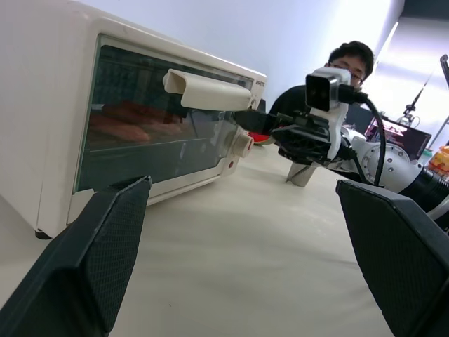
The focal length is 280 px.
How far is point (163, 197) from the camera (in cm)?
33.0
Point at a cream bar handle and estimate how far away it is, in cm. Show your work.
Location: (203, 93)
Edges: (202, 108), (209, 78)
Span in pixels = sqrt((209 - 202)^2 + (108 - 78)^2) = 31 px
Actual span ≈ 3.0 cm
Depth = focal length * actual span / span in pixels = 280 * 3.0 / 31 = 27.1 cm
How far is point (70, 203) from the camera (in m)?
0.21
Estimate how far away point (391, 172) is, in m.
0.35
